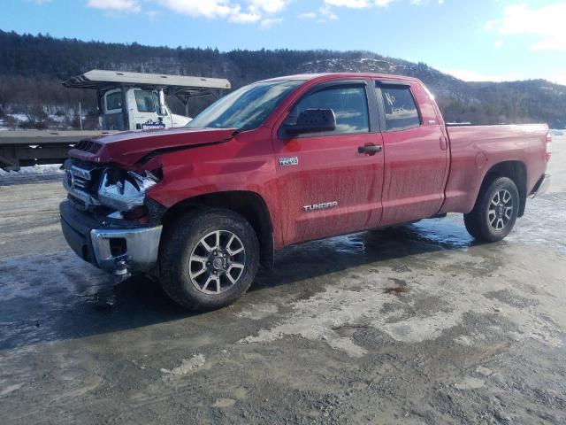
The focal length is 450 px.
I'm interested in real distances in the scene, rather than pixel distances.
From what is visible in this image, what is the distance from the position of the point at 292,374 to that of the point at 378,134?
258 centimetres

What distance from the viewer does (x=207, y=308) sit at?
3.53 metres

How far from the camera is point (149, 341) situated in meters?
3.08

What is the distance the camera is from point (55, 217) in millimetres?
7016

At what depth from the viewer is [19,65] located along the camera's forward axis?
78.1m

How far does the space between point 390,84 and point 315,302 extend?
2.44 metres

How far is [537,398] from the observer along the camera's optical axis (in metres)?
2.46

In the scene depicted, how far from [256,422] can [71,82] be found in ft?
41.7

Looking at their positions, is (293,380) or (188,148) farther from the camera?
(188,148)

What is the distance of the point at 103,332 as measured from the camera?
319 centimetres

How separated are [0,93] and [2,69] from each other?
27.3 meters

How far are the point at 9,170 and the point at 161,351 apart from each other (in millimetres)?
9554

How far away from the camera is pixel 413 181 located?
464 centimetres

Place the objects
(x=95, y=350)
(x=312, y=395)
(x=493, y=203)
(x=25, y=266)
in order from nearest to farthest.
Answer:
(x=312, y=395), (x=95, y=350), (x=25, y=266), (x=493, y=203)

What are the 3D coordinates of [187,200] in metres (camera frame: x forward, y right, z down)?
(3.46, -0.73, -0.09)

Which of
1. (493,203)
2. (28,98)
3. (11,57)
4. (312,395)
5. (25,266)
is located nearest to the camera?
(312,395)

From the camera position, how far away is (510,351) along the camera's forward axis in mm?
2973

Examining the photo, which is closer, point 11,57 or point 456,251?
point 456,251

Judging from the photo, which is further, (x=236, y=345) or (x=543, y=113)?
(x=543, y=113)

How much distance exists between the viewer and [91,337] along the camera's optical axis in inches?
123

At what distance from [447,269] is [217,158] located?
2648 mm

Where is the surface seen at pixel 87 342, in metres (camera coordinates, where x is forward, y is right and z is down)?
(3.05, -1.31, 0.87)

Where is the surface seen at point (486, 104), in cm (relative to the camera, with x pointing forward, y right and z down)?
(6500, 2927, -1556)
